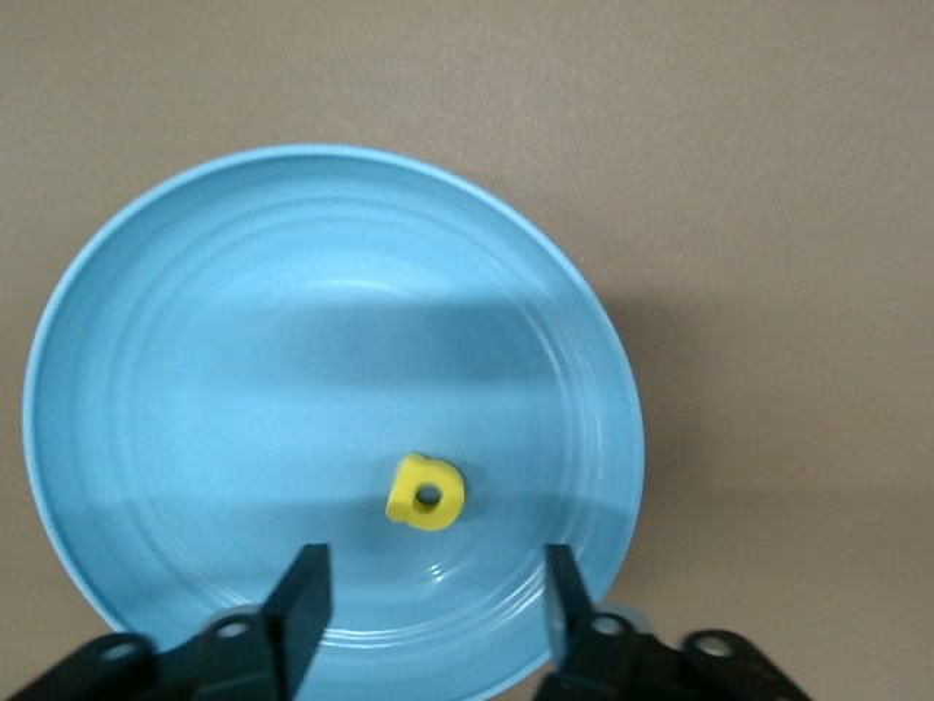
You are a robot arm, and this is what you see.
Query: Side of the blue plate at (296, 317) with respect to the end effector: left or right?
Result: Left.
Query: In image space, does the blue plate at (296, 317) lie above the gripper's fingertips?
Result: Yes.
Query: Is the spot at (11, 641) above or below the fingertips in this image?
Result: Below.
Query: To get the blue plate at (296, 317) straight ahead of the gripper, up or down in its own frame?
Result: Up.
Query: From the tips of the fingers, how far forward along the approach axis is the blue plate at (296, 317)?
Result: 32 mm.
